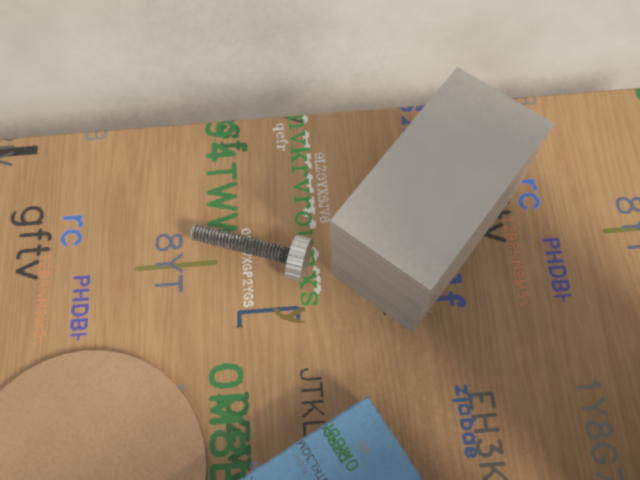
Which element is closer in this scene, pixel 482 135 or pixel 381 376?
pixel 482 135

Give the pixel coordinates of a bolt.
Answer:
(260, 248)

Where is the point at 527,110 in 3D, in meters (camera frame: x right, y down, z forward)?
(0.078, -0.049, 0.250)

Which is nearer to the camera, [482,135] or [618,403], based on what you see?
[482,135]

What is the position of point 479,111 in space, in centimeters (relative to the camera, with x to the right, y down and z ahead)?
(6.0, -4.9, 25.1)

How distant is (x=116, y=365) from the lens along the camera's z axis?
0.907ft

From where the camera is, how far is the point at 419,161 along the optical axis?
244 millimetres

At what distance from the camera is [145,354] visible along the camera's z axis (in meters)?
0.28

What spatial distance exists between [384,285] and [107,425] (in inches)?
4.93

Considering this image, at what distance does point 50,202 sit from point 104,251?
3.8 cm

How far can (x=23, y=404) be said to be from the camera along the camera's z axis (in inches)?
10.69

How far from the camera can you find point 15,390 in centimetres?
27.4

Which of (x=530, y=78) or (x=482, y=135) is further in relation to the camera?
(x=530, y=78)

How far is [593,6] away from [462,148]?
159 mm

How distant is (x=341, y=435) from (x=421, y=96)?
237 millimetres

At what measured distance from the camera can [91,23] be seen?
12.88 inches

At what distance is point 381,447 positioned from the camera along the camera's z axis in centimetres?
24.0

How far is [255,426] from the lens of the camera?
0.885 feet
